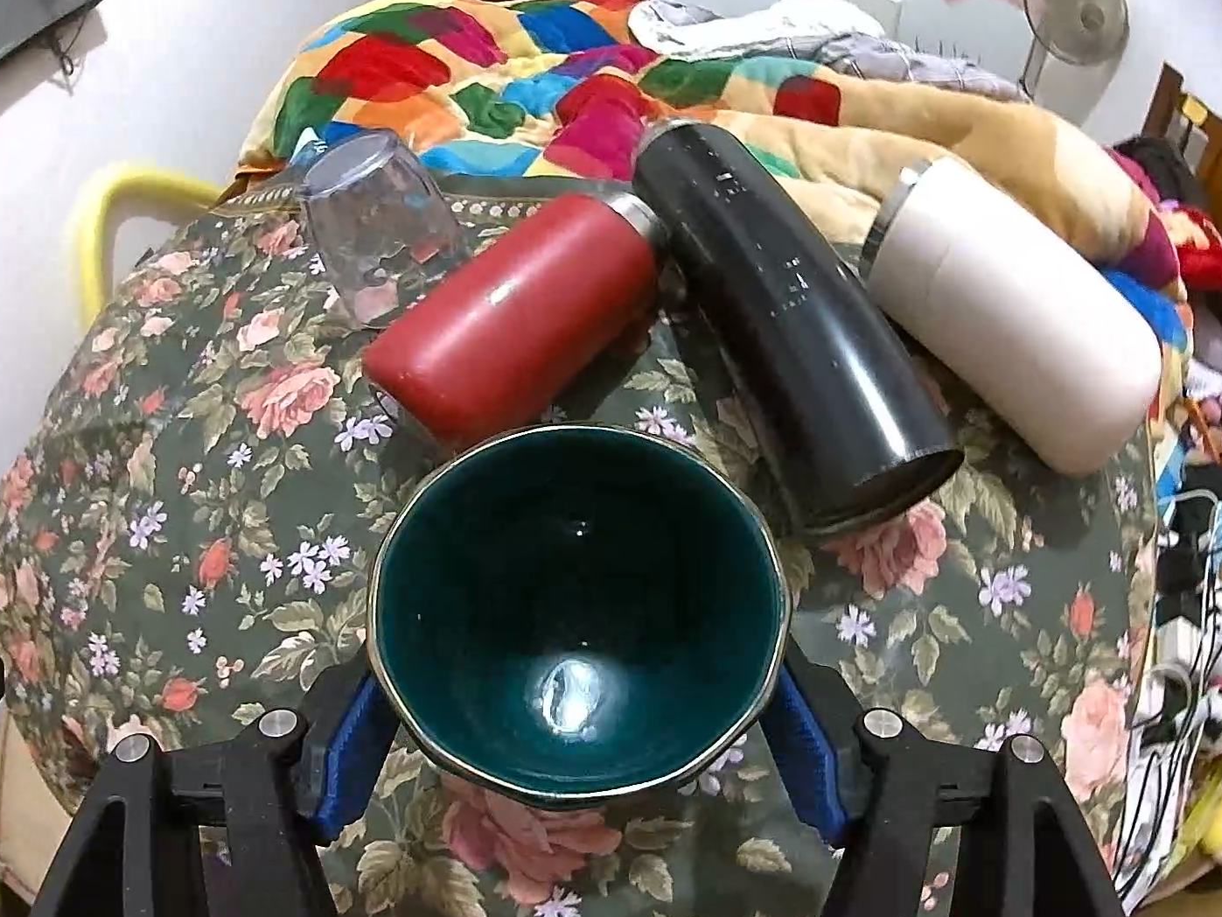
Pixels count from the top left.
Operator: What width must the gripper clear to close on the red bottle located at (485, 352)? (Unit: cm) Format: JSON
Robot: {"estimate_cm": 5.6}
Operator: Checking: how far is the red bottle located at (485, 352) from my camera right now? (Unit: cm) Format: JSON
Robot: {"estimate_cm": 16.4}
